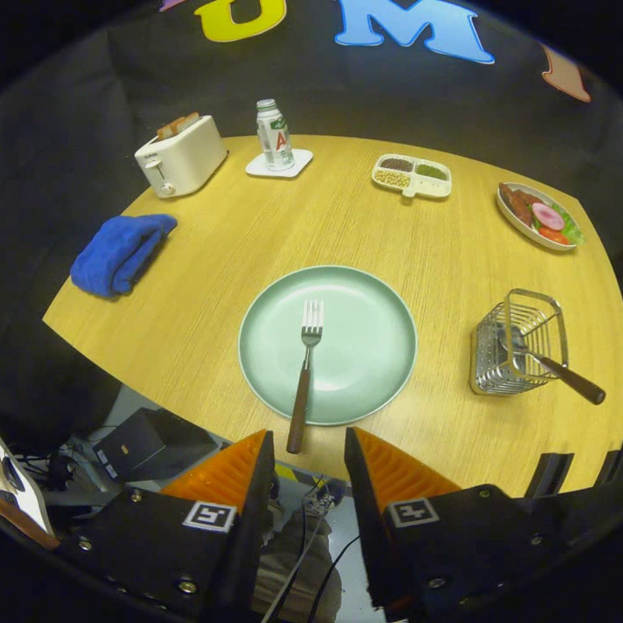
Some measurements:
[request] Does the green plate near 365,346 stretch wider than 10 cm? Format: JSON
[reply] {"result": true}
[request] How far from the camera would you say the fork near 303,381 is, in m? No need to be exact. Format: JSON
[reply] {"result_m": 0.29}
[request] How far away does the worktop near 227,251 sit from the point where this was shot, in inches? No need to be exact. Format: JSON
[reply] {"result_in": 18}
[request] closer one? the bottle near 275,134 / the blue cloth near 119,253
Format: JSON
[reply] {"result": "blue cloth"}
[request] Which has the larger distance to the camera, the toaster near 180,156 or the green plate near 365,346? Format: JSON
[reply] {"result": "toaster"}
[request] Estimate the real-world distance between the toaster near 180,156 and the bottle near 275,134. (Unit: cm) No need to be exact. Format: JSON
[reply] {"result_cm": 20}
